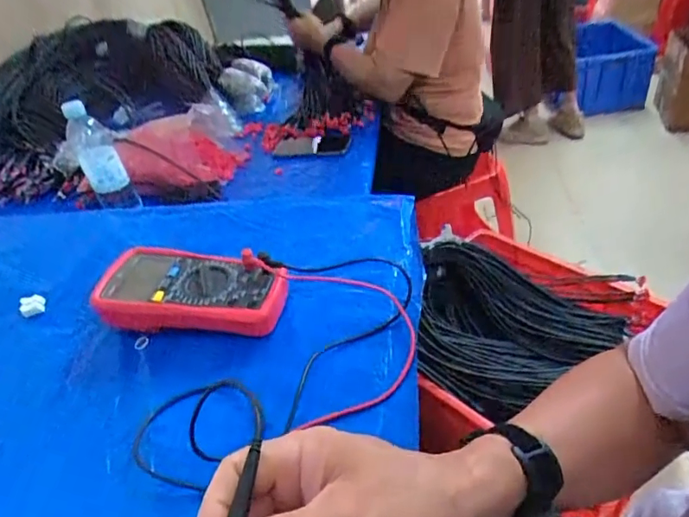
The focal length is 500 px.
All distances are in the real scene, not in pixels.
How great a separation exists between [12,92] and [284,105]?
2.110ft

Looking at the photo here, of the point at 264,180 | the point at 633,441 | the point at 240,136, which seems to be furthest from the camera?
the point at 240,136

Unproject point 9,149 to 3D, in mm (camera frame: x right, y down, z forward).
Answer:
(-717, -234, 1134)

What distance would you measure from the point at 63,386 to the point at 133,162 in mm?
586

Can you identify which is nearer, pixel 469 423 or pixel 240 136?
pixel 469 423

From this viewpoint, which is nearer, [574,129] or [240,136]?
[240,136]

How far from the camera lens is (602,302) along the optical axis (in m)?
1.064

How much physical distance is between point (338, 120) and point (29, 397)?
0.790 metres

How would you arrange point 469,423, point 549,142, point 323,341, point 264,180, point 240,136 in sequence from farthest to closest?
point 549,142 > point 240,136 > point 264,180 > point 469,423 > point 323,341

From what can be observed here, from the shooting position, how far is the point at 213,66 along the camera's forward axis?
4.246ft

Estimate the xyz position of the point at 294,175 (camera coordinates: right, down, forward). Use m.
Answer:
(-0.100, -0.167, 1.022)

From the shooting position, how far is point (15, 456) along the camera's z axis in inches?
17.49

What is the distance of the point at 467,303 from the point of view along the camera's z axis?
3.511ft

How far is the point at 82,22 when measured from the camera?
4.459 feet

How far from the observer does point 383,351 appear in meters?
0.461

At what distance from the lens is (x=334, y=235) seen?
2.001ft

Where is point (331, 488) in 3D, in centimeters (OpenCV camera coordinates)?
(-0.6, 11.8, 25.9)

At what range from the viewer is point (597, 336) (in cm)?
104.6

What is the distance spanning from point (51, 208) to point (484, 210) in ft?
3.656

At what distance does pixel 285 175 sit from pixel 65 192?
472 millimetres

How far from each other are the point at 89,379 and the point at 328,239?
0.935 ft

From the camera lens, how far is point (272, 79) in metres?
1.293
